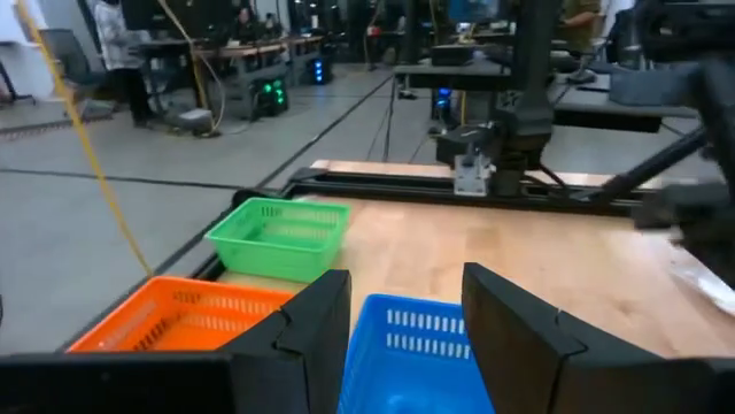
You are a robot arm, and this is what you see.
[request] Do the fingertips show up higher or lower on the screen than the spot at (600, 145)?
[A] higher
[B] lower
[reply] [B] lower
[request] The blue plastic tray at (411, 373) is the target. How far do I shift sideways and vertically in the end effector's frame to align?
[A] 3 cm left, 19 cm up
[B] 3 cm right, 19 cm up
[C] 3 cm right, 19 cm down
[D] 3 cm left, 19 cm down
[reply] [C] 3 cm right, 19 cm down
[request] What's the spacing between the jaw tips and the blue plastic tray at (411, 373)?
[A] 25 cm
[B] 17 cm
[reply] [A] 25 cm
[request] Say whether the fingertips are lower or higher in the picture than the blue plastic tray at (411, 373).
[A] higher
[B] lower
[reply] [A] higher
